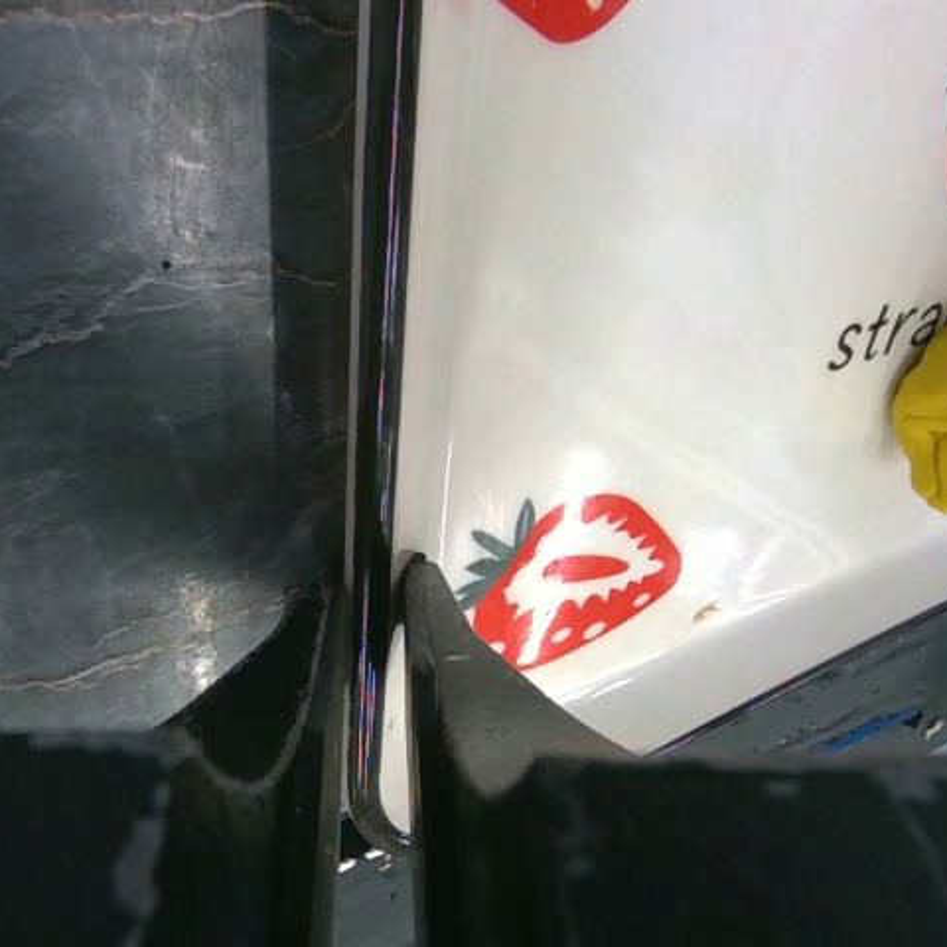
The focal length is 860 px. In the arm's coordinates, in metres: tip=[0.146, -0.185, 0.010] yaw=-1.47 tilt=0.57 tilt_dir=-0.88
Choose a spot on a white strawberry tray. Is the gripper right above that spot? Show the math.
White strawberry tray: at (727, 198)
Where the gripper would land: (376, 582)
Gap right in the picture ≈ 0.069 m
Gap up in the picture ≈ 0.057 m
Picture right, in the arm's axes = (cos(yaw), sin(yaw)) = (cos(-1.47), sin(-1.47)) = (0.101, -0.995)
Picture up, in the arm's axes = (-sin(yaw), cos(yaw)) = (0.995, 0.101)
Move = gap right × picture right + gap up × picture up = 0.069 × (0.101, -0.995) + 0.057 × (0.995, 0.101) = (0.064, -0.063) m
New position = tip + move = (0.146, -0.185) + (0.064, -0.063) = (0.210, -0.248) m
Length of the move = √(0.064² + (-0.063)²) = 0.090 m
Lined up (within 0.02 m)? 0.090 ≥ 0.02, so no
